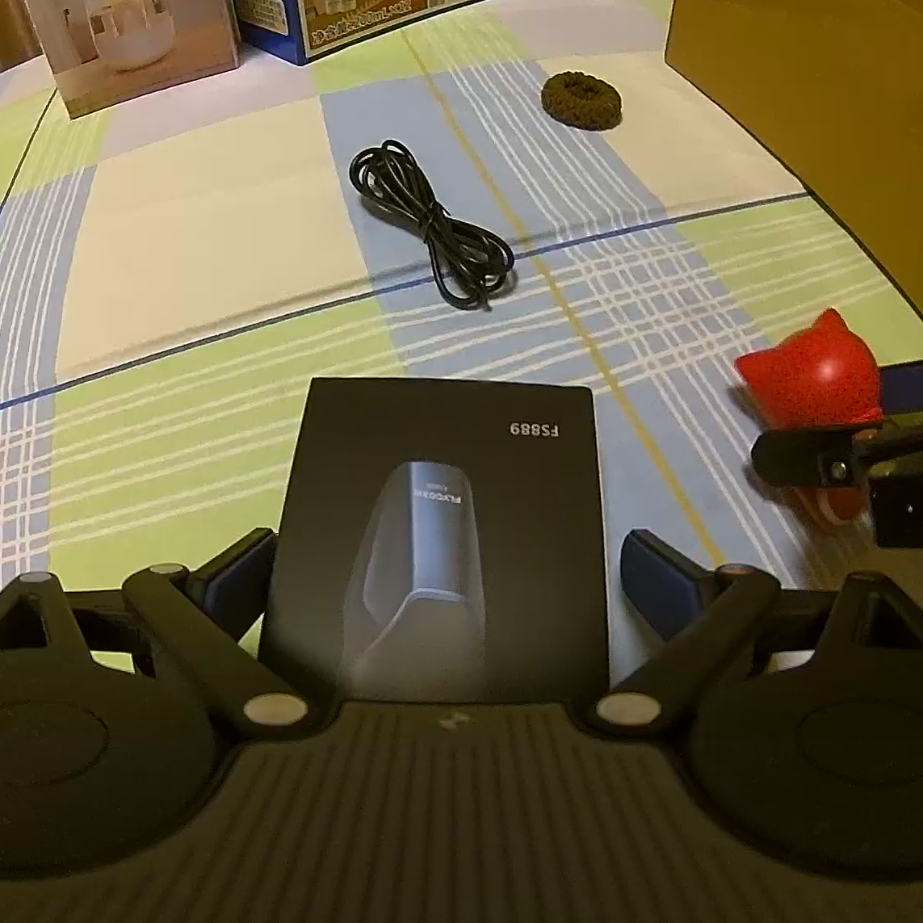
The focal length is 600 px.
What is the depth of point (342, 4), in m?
0.34
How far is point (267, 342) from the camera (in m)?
0.23
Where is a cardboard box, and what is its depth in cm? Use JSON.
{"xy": [812, 38], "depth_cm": 23.0}
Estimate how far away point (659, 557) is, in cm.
12.2
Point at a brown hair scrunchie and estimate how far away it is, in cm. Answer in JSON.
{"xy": [579, 100], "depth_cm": 30.2}
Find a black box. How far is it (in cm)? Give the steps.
Location: (439, 555)
Opposite edges: (279, 540), (602, 540)
Apparent size = 602 - 279 = 323 px
Actual size: about 7.4 cm
Depth = focal length * actual size / apparent size = 600 * 7.4 / 323 = 13.7 cm
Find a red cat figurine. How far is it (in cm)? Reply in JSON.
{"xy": [821, 377], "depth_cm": 16.5}
